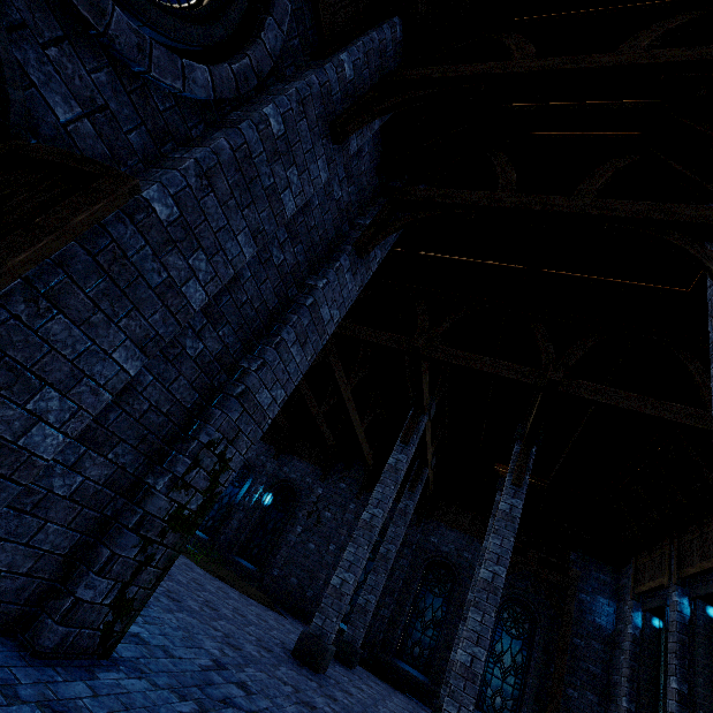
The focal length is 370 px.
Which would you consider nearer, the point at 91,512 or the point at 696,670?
the point at 91,512

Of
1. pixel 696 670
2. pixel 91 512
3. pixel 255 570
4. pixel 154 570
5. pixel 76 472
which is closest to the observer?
pixel 76 472

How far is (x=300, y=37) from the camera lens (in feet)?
13.1

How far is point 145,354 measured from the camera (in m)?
2.90

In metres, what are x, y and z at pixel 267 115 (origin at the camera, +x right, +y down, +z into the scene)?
(-0.82, -2.21, 3.39)

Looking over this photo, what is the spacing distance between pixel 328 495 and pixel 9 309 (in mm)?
17323

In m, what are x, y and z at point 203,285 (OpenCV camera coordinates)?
(-1.34, -0.62, 3.22)

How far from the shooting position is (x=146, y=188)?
8.73 feet

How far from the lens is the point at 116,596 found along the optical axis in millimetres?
3235

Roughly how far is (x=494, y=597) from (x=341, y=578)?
344cm

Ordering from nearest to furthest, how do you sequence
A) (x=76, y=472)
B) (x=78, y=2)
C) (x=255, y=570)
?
(x=78, y=2) < (x=76, y=472) < (x=255, y=570)

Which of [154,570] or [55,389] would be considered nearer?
[55,389]

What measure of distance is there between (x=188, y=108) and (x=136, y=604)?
4.49m

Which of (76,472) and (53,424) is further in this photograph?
(76,472)

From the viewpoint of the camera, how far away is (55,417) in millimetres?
2438

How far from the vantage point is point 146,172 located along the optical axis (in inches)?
113

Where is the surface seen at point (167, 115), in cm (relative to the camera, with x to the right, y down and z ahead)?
(-153, -194, 297)

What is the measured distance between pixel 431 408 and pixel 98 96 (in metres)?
10.1

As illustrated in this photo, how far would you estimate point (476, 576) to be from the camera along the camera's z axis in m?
11.7

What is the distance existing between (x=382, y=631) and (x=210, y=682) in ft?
40.3

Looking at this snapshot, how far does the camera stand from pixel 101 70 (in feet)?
8.24

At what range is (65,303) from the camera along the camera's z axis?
2321mm

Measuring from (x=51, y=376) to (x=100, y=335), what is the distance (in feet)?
1.26
